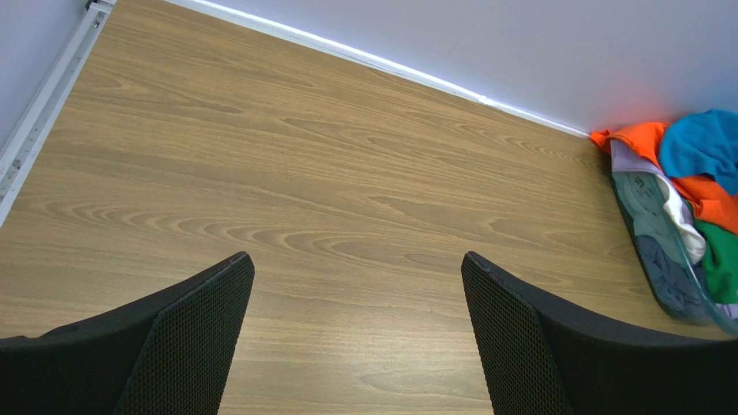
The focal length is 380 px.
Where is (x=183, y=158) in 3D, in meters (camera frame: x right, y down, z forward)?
(-0.216, -0.063, 0.428)

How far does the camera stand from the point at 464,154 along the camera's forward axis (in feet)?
1.958

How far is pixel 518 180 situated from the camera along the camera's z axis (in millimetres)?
621

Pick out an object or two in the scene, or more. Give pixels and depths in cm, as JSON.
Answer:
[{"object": "basket", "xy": [663, 263], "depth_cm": 61.2}]

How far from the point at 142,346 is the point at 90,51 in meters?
0.512

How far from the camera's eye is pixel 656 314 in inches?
24.24

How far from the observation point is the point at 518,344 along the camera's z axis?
93 mm

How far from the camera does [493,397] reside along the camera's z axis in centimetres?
11.3

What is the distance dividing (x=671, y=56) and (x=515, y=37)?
258 mm

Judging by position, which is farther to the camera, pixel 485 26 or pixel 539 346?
pixel 485 26

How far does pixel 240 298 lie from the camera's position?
0.134 meters

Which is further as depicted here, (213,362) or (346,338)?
(346,338)

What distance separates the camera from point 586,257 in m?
0.608

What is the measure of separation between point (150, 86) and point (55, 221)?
188 mm

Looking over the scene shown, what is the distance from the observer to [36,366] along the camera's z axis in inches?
2.12

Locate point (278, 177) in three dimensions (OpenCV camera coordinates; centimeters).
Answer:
(-11.4, -4.4, 46.2)

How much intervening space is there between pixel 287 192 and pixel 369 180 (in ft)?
0.378

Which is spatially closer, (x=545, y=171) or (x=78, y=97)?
(x=78, y=97)
